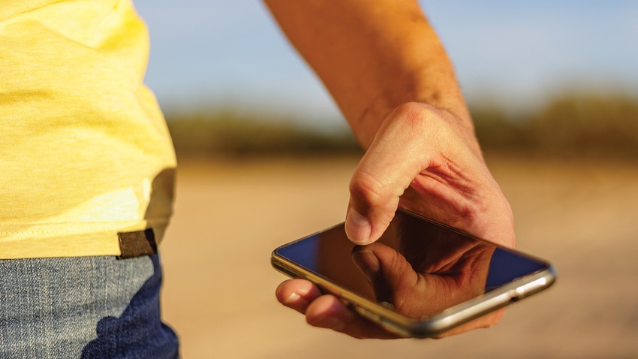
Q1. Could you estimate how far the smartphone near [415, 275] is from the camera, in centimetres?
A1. It's 43.0 cm away.

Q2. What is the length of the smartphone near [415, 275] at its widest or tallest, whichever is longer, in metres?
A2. Estimated 0.128 m.

